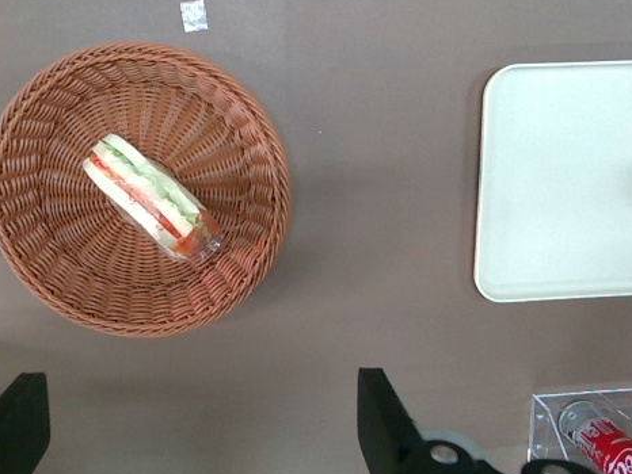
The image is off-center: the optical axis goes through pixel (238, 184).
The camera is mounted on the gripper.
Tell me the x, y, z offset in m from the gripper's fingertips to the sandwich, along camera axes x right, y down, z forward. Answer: (-0.065, -0.041, 0.302)
